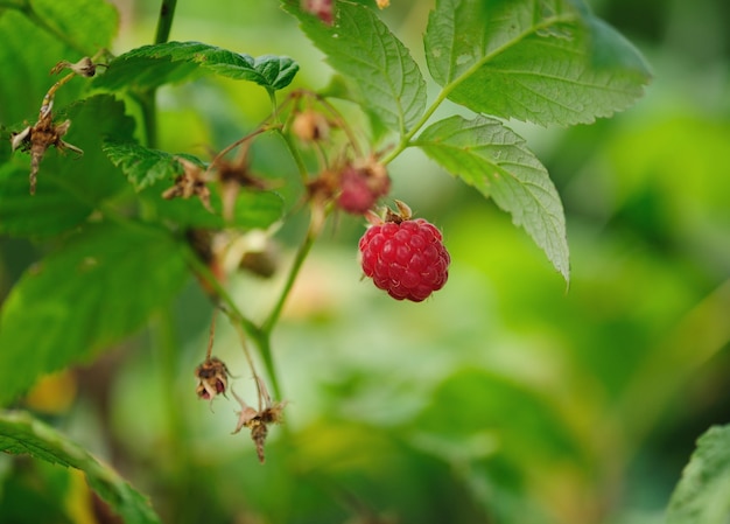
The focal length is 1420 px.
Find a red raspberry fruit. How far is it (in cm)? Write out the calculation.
Position in the image: (405, 258)
Opposite edges: (360, 238), (448, 277)
Apparent size = √((448 - 360)² + (277 - 238)²) = 96 px
Physical size ≈ 1.9 cm
Distance = focal length · physical size / apparent size = 1420 · 1.9 / 96 = 28.1 cm
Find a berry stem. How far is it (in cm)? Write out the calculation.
Position in the image: (289, 280)
Opposite edges: (265, 334), (314, 228)
Apparent size = √((314 - 265)² + (334 - 228)²) = 117 px
Physical size ≈ 2.5 cm
Distance = focal length · physical size / apparent size = 1420 · 2.5 / 117 = 30.3 cm
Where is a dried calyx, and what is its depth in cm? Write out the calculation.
Position in the image: (46, 121)
Opposite edges: (30, 193), (84, 57)
Apparent size = √((84 - 30)² + (193 - 57)²) = 146 px
Physical size ≈ 2.7 cm
Distance = focal length · physical size / apparent size = 1420 · 2.7 / 146 = 26.3 cm
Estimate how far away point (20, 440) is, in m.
0.279
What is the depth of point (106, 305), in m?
0.343
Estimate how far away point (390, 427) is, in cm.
38.2
